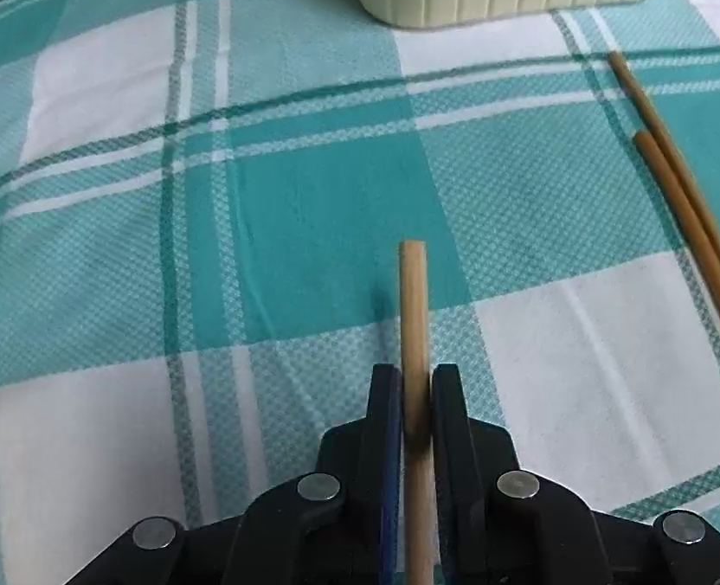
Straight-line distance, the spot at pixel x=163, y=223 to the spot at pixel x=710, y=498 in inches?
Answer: 8.0 in
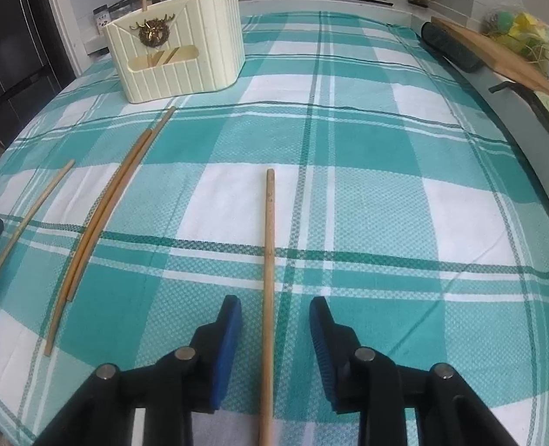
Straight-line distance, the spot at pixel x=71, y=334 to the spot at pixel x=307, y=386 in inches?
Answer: 6.1 in
